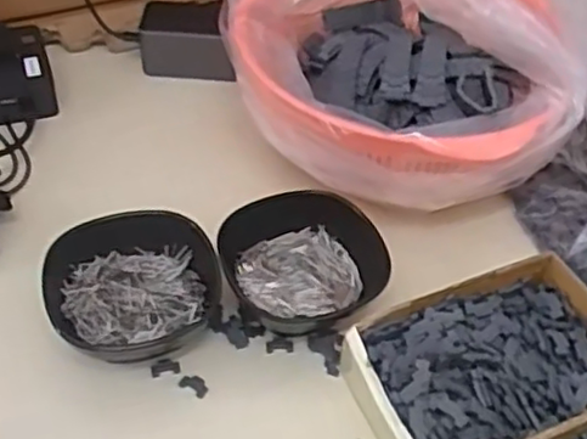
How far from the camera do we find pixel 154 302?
50.1 centimetres

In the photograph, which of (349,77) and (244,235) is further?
(349,77)

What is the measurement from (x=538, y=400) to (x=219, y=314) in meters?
0.213

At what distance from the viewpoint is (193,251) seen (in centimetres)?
53.6

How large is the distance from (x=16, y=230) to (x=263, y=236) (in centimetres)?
18.1

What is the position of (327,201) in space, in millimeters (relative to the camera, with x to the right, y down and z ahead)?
(24, -13, 557)

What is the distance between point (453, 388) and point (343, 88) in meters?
0.251

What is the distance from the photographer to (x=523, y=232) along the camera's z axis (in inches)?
23.60

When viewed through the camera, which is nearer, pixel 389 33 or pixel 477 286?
pixel 477 286

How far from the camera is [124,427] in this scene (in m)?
0.477

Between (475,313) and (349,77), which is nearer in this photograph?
(475,313)

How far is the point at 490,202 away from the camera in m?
0.612

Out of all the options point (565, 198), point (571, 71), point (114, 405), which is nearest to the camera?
point (114, 405)

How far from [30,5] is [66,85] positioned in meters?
0.077

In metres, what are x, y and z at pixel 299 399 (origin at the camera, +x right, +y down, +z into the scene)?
(0.004, 0.114, 0.494)

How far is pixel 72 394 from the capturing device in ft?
1.611

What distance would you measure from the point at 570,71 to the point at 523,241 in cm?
13.4

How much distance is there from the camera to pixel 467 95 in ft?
1.878

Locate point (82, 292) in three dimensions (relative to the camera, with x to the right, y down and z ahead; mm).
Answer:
(-136, 47, 502)

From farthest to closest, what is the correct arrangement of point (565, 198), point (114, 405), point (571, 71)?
point (565, 198) > point (571, 71) > point (114, 405)

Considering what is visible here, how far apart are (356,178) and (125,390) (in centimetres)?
21.1

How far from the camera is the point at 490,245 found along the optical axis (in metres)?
0.596

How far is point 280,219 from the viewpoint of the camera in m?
0.556
